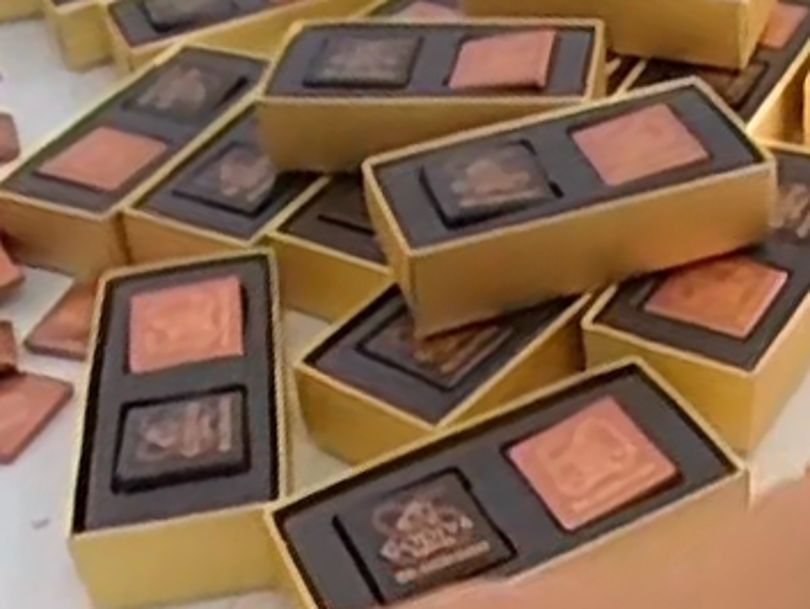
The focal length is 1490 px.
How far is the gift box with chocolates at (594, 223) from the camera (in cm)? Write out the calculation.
Endpoints: (383, 253), (762, 147)
True size ≈ 12.1 cm
Apparent size = √((762 − 383)² + (253 − 147)²) = 394 px
Depth = focal length × true size / apparent size = 1490 × 12.1 / 394 = 45.8 cm
